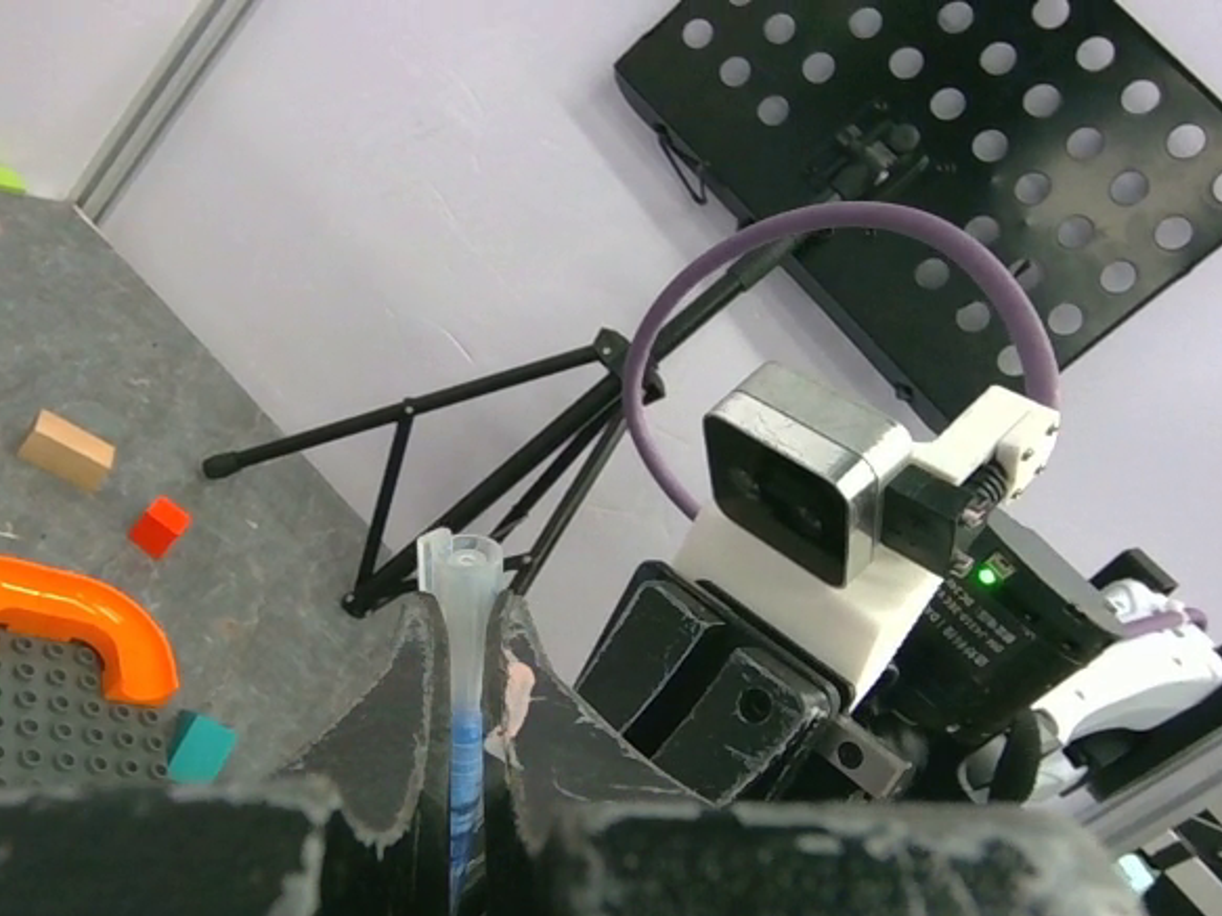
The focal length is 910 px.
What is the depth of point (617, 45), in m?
0.73
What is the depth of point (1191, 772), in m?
0.69
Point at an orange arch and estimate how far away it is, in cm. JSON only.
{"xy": [47, 602], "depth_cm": 44.5}
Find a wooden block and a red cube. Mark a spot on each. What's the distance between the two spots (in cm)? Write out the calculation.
Wooden block: pixel (59, 449), depth ≈ 54.7 cm
Red cube: pixel (164, 522), depth ≈ 56.3 cm
Difference across the image ≈ 7.4 cm
Depth difference = 56.3 − 54.7 = 1.6 cm
Total distance = √(difference across the image² + depth difference²) = √(7.4² + 1.6²) = 7.6 cm
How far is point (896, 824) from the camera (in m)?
0.03
